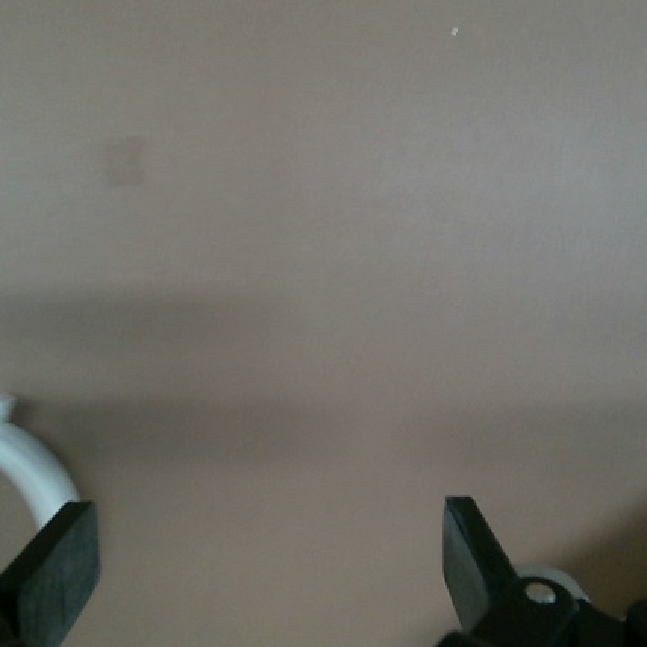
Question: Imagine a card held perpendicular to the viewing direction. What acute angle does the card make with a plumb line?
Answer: 82°.

